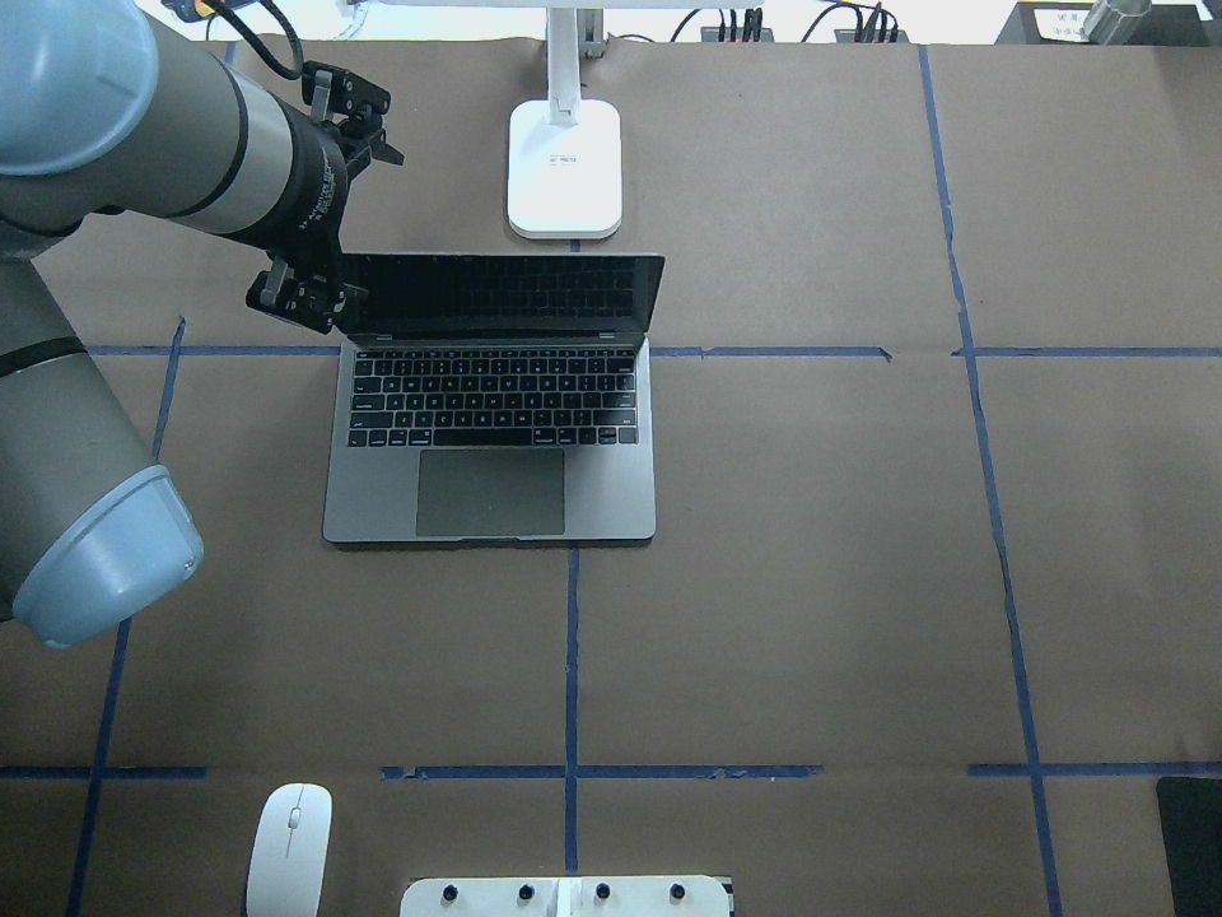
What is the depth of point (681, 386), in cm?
88.6
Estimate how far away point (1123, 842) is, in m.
0.740
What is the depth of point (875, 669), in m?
0.790
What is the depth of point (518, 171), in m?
0.951
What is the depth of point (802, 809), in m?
0.749
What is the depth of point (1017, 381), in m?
0.892
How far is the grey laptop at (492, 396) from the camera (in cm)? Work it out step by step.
Edge pixels: (334, 396), (651, 396)
Physical size ≈ 31.0 cm
Size in the image = 651 − 334 = 317 px
Focal length ≈ 890 px
Depth = focal length × physical size / size in the image = 890 × 31.0 / 317 = 87.0 cm
